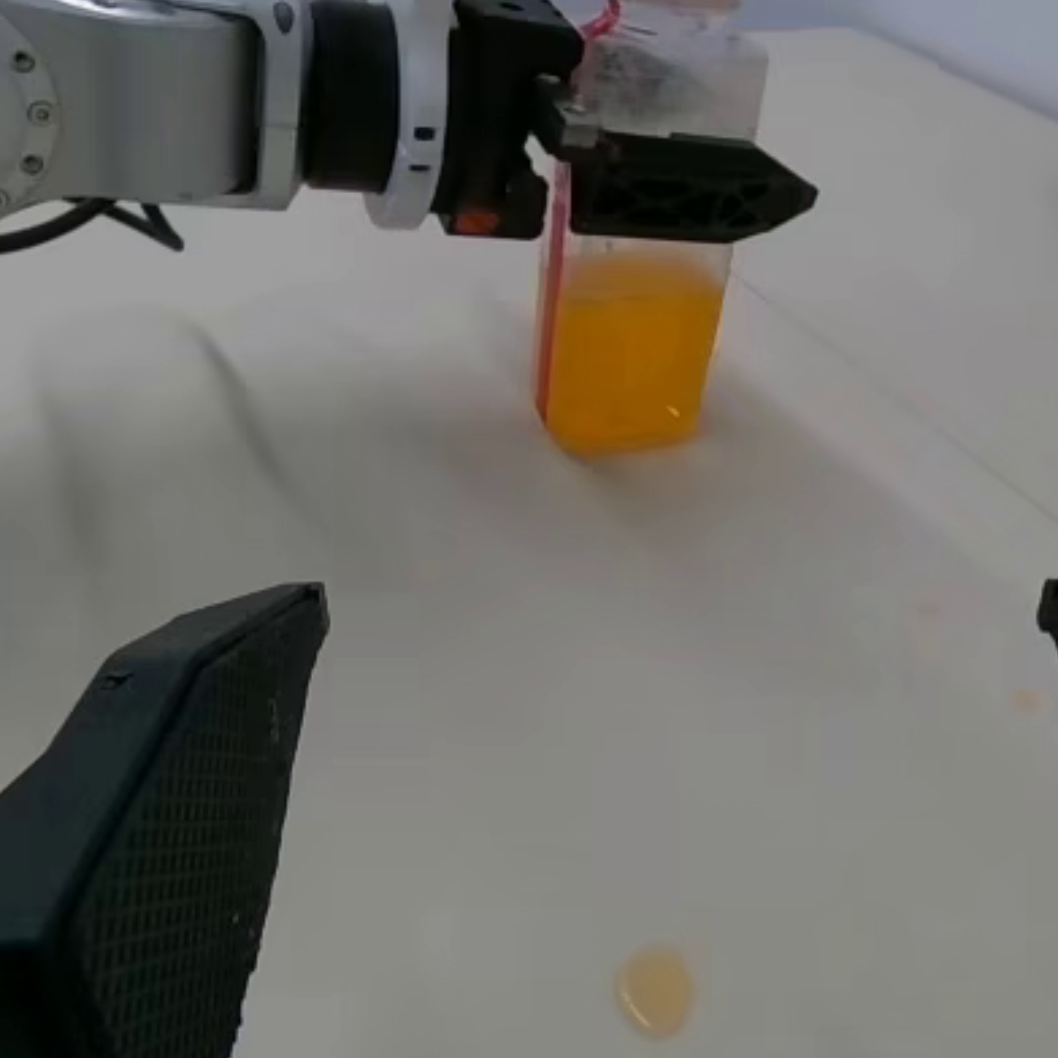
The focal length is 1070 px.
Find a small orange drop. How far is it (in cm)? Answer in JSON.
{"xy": [656, 986], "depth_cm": 21.7}
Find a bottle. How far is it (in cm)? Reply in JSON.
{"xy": [634, 350], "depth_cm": 34.5}
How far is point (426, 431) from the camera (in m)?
0.361
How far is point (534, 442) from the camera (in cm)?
36.5
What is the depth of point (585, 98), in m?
0.282
